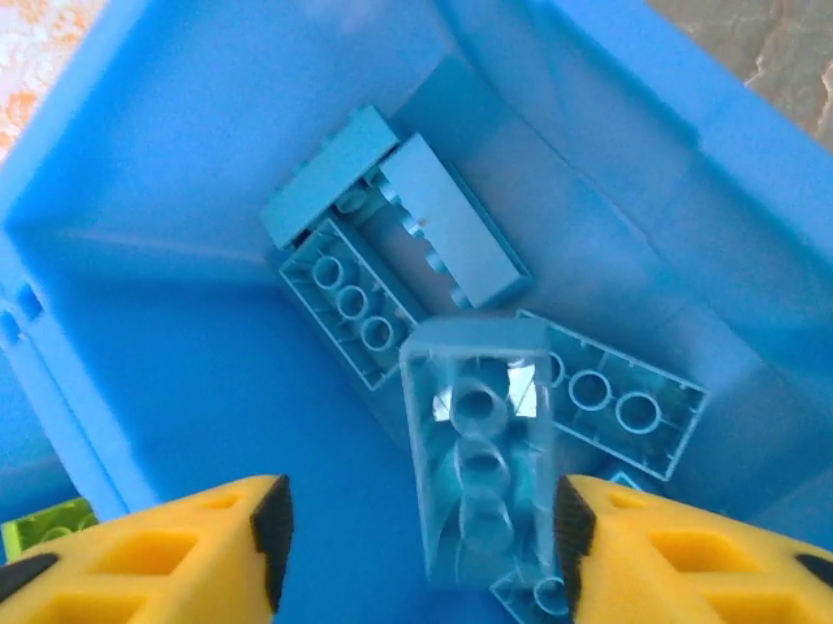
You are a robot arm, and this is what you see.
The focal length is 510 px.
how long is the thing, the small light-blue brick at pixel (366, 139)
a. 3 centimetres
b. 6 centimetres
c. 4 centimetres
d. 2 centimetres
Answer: b
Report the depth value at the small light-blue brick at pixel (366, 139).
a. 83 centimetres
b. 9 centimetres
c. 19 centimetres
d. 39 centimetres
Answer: c
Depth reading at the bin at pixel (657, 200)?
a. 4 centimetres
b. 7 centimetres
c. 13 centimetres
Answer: c
